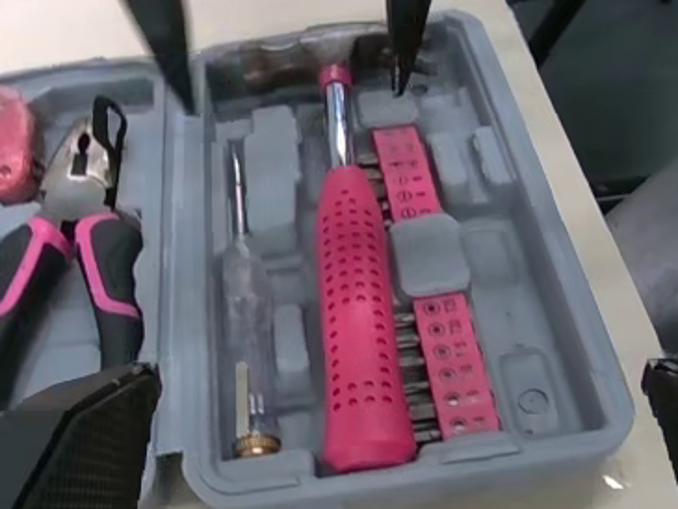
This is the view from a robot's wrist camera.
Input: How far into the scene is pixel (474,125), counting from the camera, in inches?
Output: That's 10.9 inches.
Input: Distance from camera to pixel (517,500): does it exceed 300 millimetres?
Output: no
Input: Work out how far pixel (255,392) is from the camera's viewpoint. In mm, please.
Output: 208 millimetres, roughly.
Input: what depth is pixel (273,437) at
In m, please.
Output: It's about 0.198 metres away.
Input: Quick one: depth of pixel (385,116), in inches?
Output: Looks like 11.0 inches.
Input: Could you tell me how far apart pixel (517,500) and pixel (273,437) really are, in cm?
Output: Just about 6.8 centimetres.
